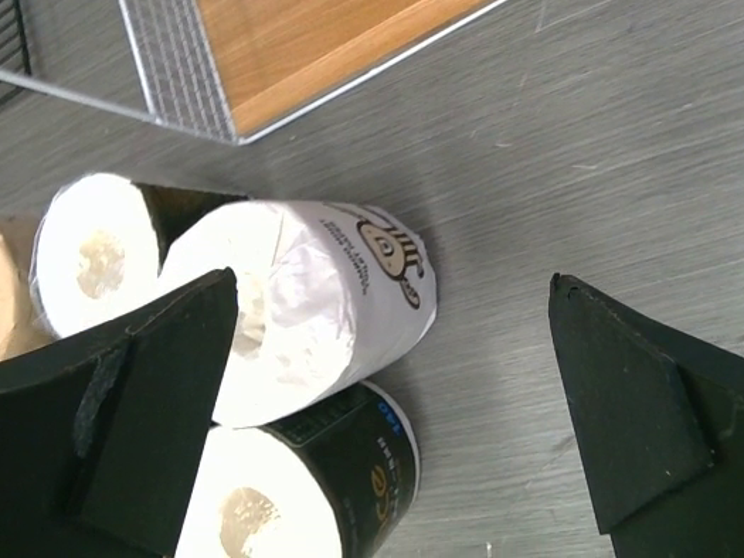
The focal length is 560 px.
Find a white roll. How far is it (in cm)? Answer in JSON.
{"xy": [95, 249], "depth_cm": 29.6}
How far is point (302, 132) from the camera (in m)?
0.372
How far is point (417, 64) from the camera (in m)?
0.345
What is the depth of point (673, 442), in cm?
8.0
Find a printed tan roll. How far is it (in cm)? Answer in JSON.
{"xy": [335, 278], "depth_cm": 23.2}
